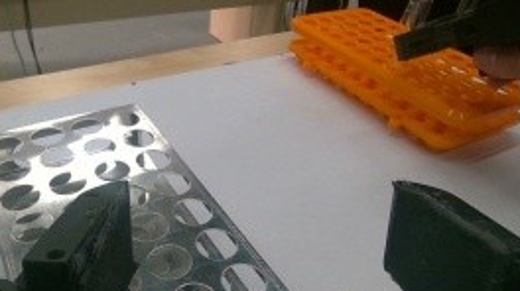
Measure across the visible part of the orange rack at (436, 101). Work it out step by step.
Physical size ≈ 24.7 cm
Opposite edges: (292, 23), (504, 129)
Size in the image = √((504 − 292)² + (129 − 23)²) = 237 px
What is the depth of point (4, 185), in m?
0.214
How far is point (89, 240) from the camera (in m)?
0.080
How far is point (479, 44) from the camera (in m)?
0.313
